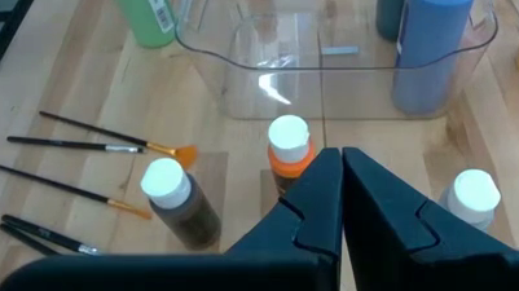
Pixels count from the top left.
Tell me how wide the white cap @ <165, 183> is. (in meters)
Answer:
Close to 0.031 meters.
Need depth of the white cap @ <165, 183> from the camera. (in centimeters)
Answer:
It's about 26.2 centimeters away.
